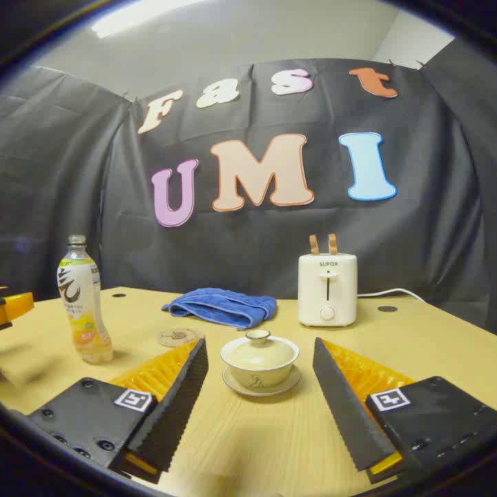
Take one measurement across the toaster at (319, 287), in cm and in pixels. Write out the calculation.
Actual size: about 13.5 cm
Edges: (297, 287), (357, 287)
Size in the image = 357 - 297 = 60 px
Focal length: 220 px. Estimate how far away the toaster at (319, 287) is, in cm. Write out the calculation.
Distance = focal length * actual size / size in the image = 220 * 13.5 / 60 = 49.5 cm
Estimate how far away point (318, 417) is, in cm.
16.8
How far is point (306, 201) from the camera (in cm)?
78.8
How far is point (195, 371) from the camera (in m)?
0.108
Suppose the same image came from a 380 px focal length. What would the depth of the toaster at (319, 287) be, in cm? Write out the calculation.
Distance = focal length * actual size / size in the image = 380 * 13.5 / 60 = 85.5 cm
